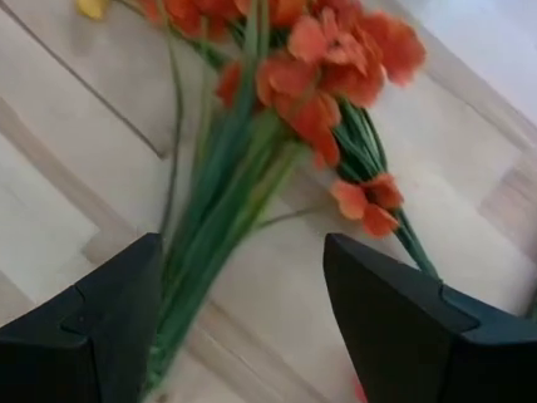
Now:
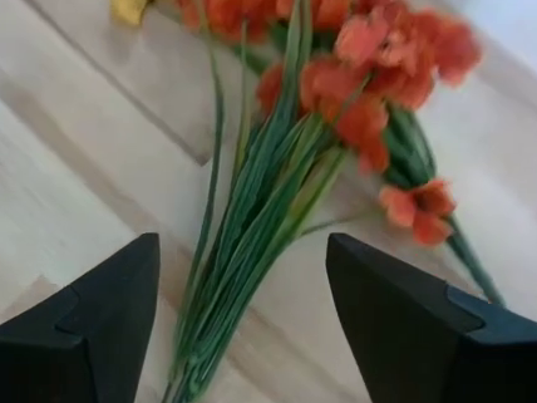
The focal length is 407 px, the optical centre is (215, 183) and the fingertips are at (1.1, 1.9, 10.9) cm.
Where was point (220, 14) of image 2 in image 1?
[180, 10]
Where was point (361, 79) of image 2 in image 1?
[314, 77]
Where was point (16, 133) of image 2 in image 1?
out of view
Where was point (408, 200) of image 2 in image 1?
[359, 193]
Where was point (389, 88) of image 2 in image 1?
[341, 86]
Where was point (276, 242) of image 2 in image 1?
[233, 235]
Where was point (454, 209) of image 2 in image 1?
[402, 202]
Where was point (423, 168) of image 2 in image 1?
[373, 163]
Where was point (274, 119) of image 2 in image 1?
[232, 115]
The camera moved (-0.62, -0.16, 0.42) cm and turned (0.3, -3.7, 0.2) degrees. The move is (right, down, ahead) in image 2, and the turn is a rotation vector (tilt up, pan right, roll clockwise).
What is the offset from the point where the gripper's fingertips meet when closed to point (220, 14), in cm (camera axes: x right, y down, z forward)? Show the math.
Match in image 1: (180, 10)
Lens distortion: small
With the camera's turn undone = (180, 10) rotated by (-0.3, 3.7, -0.2) degrees = (206, 13)
Parallax in x = 206 − 220 = -14 px
Pixels from centre = 206 − 215 = -9 px
Depth = (focal length × move right − pixels from centre × move ahead) ÷ parallax = (407 × (-0.62) − (-9) × 0.42) ÷ (-14) = (-252.34 − (-3.78)) ÷ (-14) = -248.56 ÷ (-14) = 17.8 cm
Right of the camera = (x − centre x) × depth ÷ focal length = (220 − 215) × 17.8 ÷ 407 = 0.2 cm
Down from the camera = (y − centre y) × depth ÷ focal length = (14 − 183) × 17.8 ÷ 407 = -7.4 cm
Offset = (right, down, depth) − fingertips = (0.2, -7.4, 17.8) − (1.1, 1.9, 10.9) = (-0.9, -9.3, 6.9) cm
Between the fingers? no
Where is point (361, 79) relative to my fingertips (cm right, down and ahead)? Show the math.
Match in image 1: (314, 77)
Lens distortion: small, but the shift is too small to rely on once the turn is undone
Depth by eye ≈ 14.9 cm
Right of the camera = (x − centre x) × depth ÷ focal length = (361 − 215) × 14.9 ÷ 407 = 5.3 cm
Down from the camera = (y − centre y) × depth ÷ focal length = (79 − 183) × 14.9 ÷ 407 = -3.8 cm
Offset = (right, down, depth) − fingertips = (5.3, -3.8, 14.9) − (1.1, 1.9, 10.9) = (4.2, -5.7, 4.0) cm
Between the fingers? no
